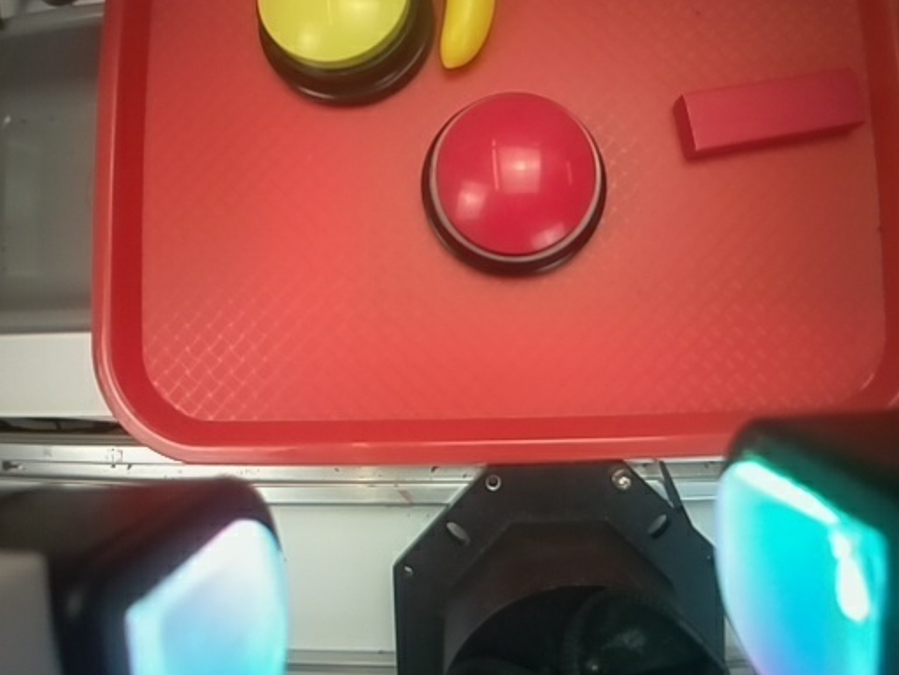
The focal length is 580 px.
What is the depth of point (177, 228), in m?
0.295
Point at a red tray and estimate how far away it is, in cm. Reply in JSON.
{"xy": [323, 298], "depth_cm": 29.6}
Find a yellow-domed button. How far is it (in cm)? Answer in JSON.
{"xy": [340, 7], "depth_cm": 26.7}
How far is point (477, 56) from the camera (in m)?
0.301
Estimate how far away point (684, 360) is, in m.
0.296
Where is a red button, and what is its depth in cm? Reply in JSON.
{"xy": [516, 181], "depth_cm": 26.6}
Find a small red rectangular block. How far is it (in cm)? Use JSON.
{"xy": [771, 113], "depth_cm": 29.1}
